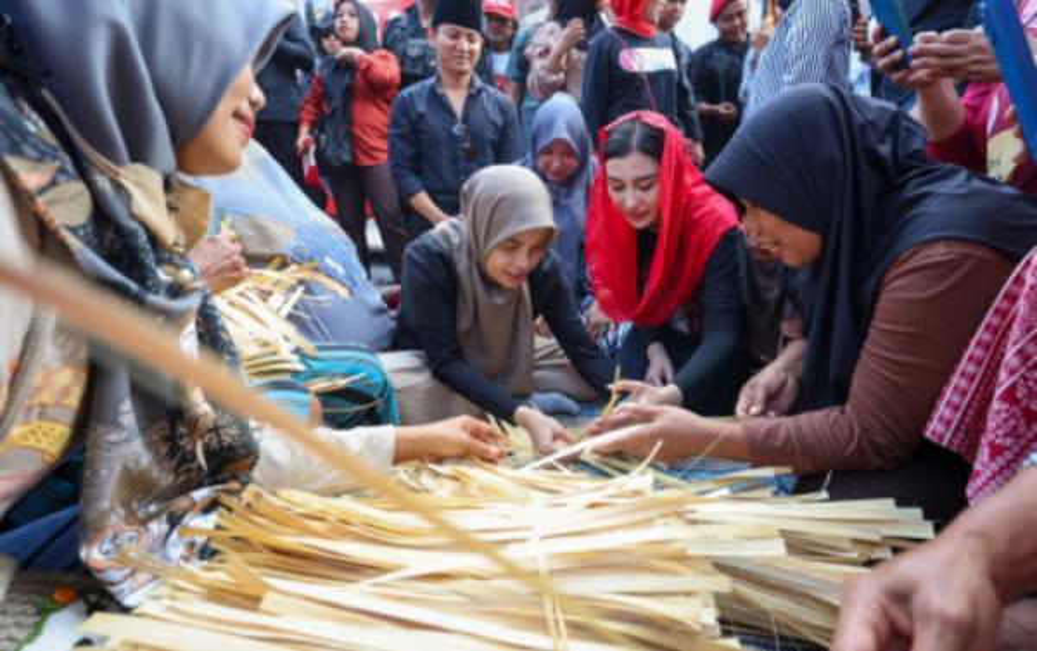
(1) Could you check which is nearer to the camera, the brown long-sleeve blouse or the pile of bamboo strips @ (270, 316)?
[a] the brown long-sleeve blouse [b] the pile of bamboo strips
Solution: [a] the brown long-sleeve blouse
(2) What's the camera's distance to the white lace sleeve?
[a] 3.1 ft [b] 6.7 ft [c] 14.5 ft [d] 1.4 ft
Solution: [b] 6.7 ft
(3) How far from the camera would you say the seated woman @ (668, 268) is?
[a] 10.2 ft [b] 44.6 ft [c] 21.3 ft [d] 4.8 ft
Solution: [a] 10.2 ft
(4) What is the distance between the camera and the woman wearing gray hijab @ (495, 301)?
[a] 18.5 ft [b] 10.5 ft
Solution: [b] 10.5 ft
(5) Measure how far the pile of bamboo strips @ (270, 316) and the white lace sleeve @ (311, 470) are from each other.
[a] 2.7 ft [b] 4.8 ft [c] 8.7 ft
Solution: [a] 2.7 ft
